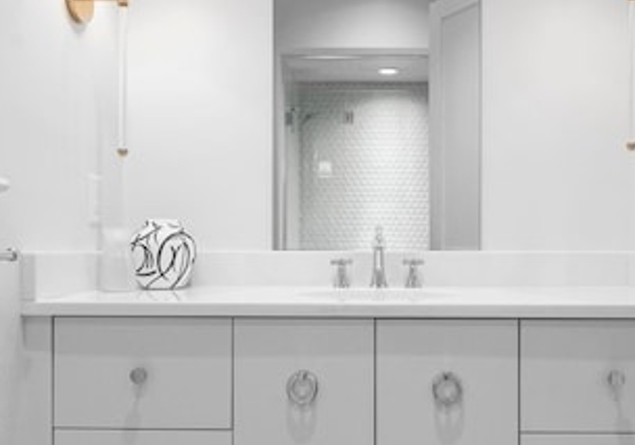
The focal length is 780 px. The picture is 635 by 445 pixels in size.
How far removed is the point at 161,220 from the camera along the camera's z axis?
207 centimetres

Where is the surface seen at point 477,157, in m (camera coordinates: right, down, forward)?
(0.43, -0.17, 2.05)

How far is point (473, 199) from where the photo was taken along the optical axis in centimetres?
205

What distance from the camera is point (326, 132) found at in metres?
2.07

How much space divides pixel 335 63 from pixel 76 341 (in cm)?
99

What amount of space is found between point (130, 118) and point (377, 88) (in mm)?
658

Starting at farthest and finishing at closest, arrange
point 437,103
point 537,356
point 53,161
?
point 437,103, point 53,161, point 537,356

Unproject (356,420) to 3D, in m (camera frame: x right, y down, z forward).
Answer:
(0.08, 0.38, 1.49)

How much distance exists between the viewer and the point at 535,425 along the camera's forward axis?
1.46 m

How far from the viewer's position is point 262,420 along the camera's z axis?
1502 mm

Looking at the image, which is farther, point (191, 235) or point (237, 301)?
point (191, 235)

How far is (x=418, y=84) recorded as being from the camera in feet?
6.73

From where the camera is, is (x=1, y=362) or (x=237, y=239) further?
(x=237, y=239)

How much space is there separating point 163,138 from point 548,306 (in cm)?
114

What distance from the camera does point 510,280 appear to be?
2013mm

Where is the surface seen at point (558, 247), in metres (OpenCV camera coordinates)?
(0.64, 0.07, 2.02)

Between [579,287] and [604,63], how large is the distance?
0.59 m

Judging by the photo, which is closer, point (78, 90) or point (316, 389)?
point (316, 389)

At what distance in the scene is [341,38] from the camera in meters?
2.09

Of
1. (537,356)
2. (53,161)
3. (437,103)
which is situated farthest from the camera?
(437,103)

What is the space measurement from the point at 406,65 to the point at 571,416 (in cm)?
102

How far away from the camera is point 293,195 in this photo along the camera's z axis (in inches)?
81.9

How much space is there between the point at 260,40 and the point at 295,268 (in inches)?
24.1
